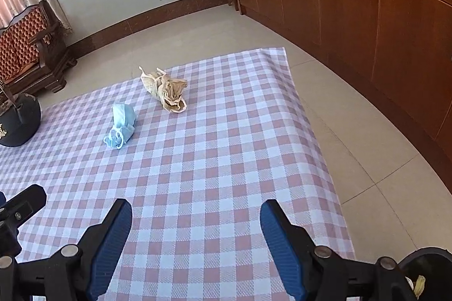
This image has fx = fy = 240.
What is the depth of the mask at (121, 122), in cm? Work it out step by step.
Actual size ≈ 6.7 cm
Edge pixels: (115, 148), (127, 104)
Size in the image = √((127 - 115)² + (148 - 104)²) = 46 px
Distance from the camera = focal length · actual size / size in the image = 240 · 6.7 / 46 = 35.0 cm
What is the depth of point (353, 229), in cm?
54.4
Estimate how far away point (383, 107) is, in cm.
75.4
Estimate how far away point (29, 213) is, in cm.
13.0
